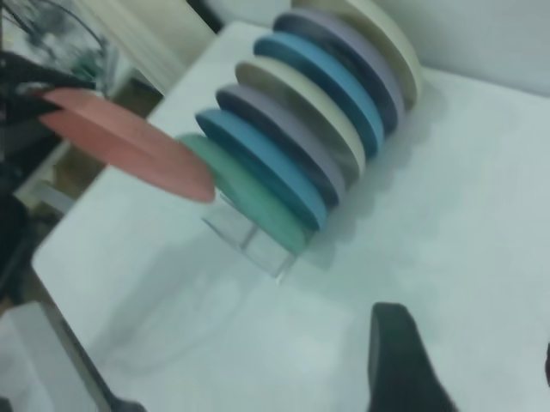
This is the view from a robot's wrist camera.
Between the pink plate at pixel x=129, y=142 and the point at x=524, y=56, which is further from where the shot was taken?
point at x=524, y=56
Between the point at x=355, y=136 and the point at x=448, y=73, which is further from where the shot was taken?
point at x=448, y=73
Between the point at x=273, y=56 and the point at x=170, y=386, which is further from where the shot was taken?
point at x=170, y=386
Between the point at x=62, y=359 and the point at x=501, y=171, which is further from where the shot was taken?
point at x=62, y=359
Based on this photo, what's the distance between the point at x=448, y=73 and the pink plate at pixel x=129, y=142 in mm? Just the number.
438
